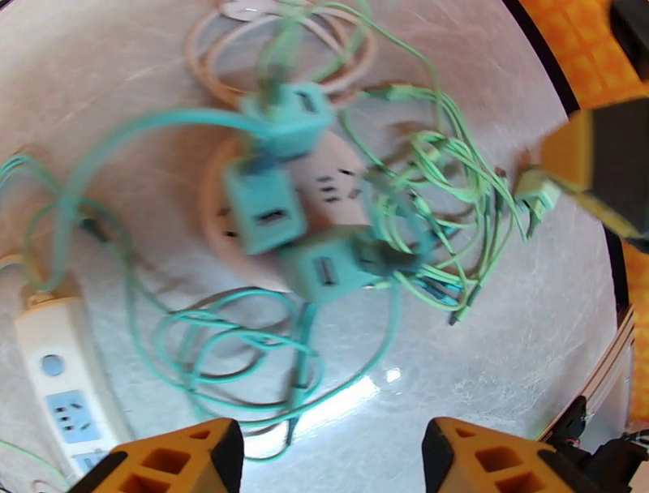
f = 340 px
the glossy grey marbled counter seen at (504, 341) range from camera = 0.270 metres
the long white power strip seen at (52, 370) range from camera = 0.140 metres
the surface at (406, 314) range from camera = 0.239 metres
the surface at (284, 296) range from camera = 0.212 metres
the surface at (294, 49) range from camera = 0.220 metres
